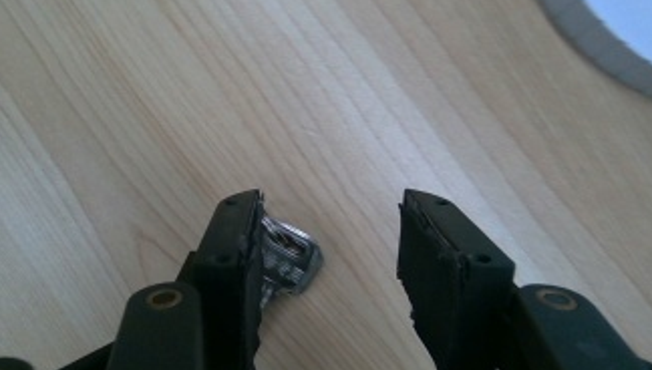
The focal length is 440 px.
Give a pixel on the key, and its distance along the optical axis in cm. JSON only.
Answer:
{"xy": [290, 260], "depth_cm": 15.4}

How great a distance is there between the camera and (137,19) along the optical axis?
0.529 feet

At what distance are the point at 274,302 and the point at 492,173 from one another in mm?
92

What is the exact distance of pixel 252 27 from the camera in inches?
6.41

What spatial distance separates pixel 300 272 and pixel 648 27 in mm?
144

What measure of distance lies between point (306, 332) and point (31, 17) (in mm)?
158

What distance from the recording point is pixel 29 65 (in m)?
0.159

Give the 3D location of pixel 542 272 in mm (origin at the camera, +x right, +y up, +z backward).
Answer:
(78, -32, -162)

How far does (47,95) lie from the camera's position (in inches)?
6.23

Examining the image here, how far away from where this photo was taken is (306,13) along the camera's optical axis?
0.164 metres

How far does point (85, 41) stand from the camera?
16.0 centimetres

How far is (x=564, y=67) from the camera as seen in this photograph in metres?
0.167

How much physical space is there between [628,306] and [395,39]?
0.421 feet

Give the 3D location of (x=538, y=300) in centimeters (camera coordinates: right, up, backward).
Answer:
(3.3, -1.8, -7.0)

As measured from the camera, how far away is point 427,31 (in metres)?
0.166
